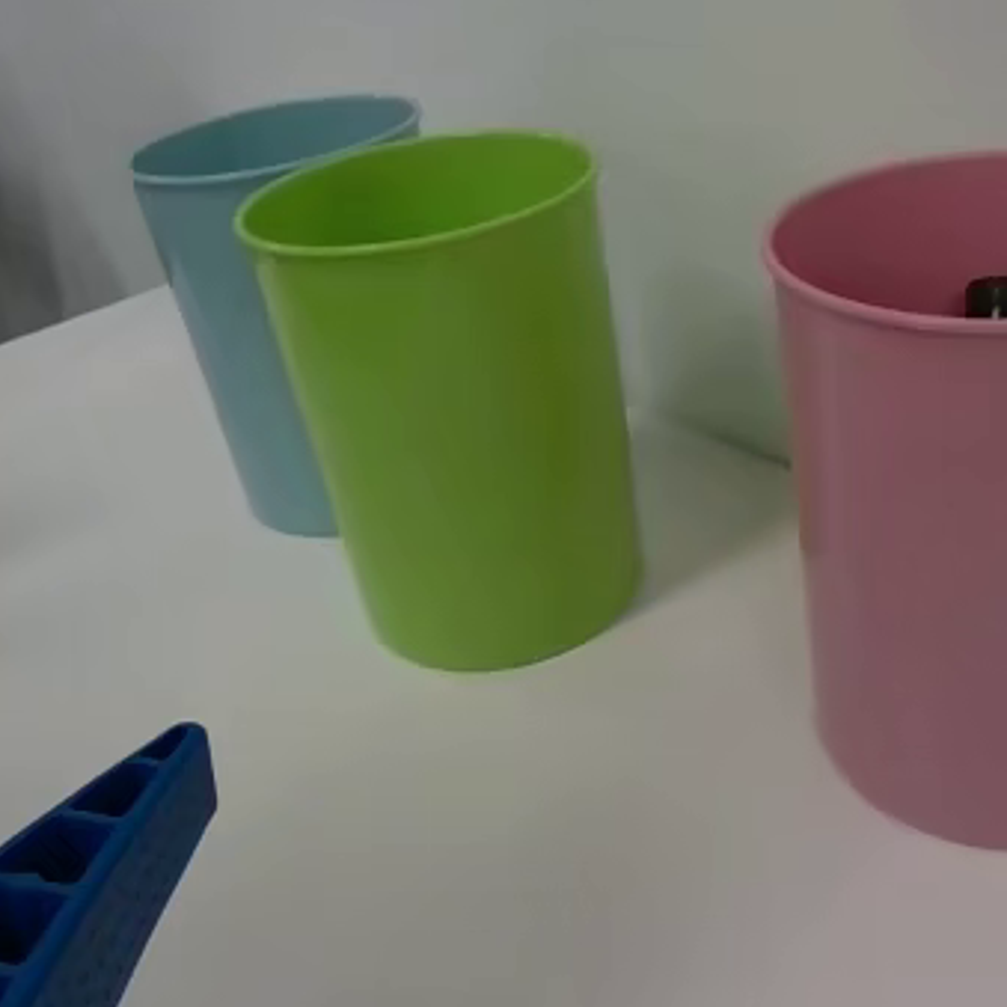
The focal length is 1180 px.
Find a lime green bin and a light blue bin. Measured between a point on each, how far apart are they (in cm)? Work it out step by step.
Lime green bin: at (450, 357), depth ≈ 48.5 cm
Light blue bin: at (194, 191), depth ≈ 58.6 cm
Gap in the image plane ≈ 17.1 cm
Depth gap = 58.6 - 48.5 = 10.1 cm
Straight-line distance = √(gap in the image plane² + depth gap²) = √(17.1² + 10.1²) = 19.9 cm
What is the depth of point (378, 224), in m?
0.598
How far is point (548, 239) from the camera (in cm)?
48.5
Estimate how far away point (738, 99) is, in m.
0.607
